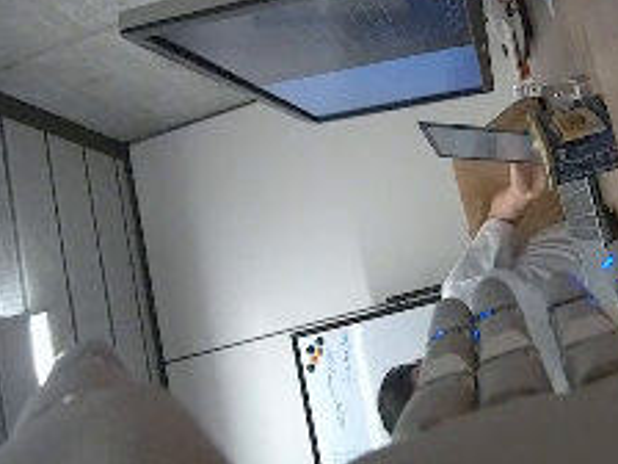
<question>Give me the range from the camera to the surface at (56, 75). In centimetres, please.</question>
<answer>214</answer>
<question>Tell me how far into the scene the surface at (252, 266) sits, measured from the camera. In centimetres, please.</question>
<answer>251</answer>
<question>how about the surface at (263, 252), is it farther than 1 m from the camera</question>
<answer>Yes.</answer>
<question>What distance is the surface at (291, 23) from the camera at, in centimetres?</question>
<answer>69</answer>
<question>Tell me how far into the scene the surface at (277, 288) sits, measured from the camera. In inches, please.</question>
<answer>97</answer>
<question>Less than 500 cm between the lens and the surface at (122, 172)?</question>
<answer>Yes.</answer>
